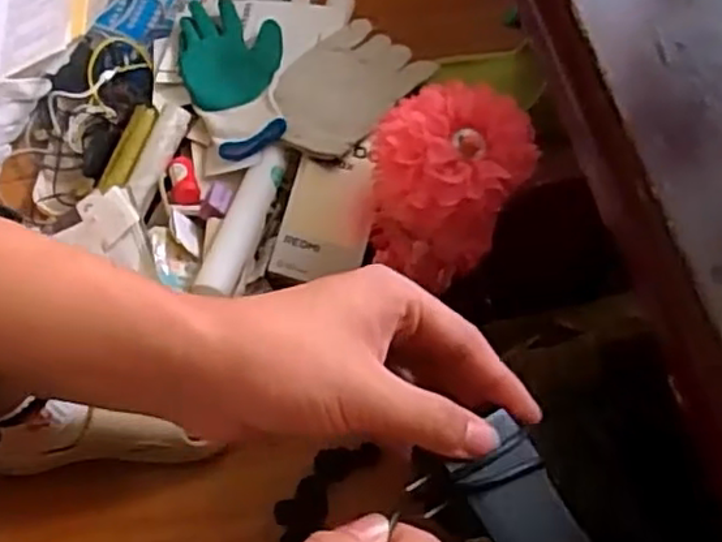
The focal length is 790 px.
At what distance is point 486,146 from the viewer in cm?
73.2

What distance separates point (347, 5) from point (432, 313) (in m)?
0.767

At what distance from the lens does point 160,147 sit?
0.868 m

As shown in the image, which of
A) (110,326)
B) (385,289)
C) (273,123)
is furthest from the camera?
(273,123)

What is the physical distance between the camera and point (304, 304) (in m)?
0.307

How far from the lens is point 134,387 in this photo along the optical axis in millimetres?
288

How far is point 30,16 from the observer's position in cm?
96.4

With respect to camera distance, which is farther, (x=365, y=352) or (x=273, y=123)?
(x=273, y=123)

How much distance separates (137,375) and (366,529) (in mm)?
103

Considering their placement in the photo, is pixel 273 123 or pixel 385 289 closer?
pixel 385 289

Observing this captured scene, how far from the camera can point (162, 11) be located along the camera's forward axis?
1.047 meters

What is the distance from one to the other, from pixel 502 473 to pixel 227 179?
2.011 ft

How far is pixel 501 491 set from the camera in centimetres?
32.4

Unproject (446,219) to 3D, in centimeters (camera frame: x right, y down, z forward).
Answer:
(7.2, -4.5, 71.9)

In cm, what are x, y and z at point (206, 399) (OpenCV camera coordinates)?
(-5.8, 4.8, 29.1)

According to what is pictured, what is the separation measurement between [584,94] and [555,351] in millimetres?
221

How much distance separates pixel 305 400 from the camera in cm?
29.0

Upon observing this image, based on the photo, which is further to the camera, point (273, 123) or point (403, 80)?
point (403, 80)

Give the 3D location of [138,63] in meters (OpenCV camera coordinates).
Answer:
(-0.281, -0.262, 0.969)

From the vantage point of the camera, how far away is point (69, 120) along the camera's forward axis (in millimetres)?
902

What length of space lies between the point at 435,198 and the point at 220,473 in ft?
1.178

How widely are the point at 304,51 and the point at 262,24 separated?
2.52 inches

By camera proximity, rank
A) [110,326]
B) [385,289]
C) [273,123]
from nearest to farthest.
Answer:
[110,326] < [385,289] < [273,123]
